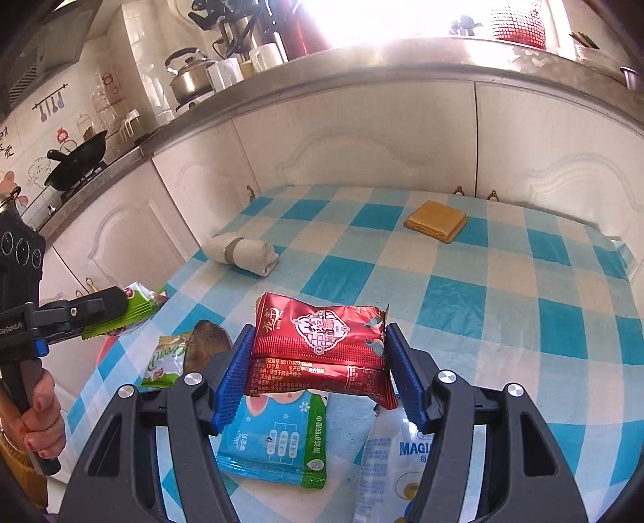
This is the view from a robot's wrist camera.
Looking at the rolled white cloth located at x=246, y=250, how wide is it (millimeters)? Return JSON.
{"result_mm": 34}
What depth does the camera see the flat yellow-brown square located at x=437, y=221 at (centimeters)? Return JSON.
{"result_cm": 25.6}
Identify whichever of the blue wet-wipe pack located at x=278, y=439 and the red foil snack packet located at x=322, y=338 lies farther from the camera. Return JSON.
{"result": "blue wet-wipe pack"}
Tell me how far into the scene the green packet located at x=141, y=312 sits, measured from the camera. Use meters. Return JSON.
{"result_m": 0.125}
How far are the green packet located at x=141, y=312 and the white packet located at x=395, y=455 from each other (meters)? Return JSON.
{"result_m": 0.164}
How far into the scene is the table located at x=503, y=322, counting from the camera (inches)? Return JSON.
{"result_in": 6.2}
